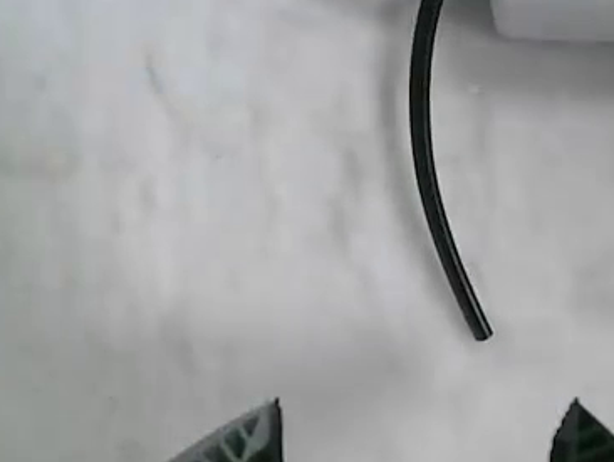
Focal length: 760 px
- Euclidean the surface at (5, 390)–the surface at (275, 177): 74 mm
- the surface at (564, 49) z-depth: 145 mm
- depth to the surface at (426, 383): 145 mm
